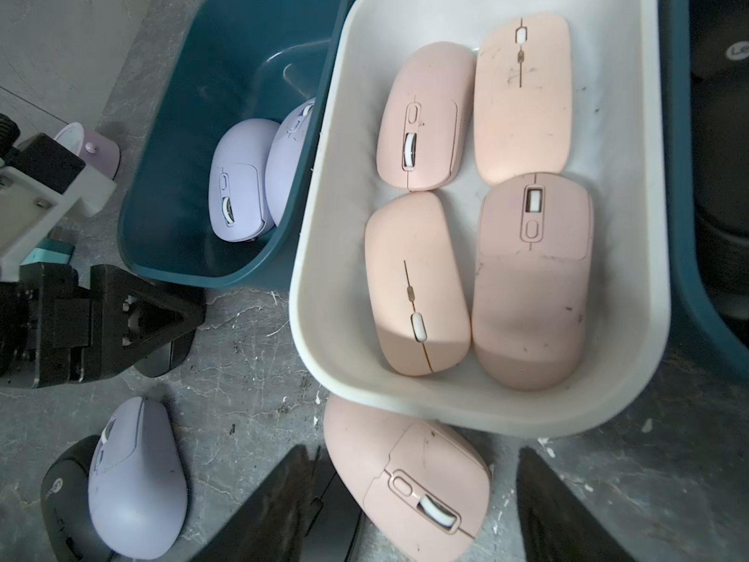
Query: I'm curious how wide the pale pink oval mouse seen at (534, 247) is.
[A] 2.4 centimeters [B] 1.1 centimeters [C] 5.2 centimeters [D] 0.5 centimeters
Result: [C] 5.2 centimeters
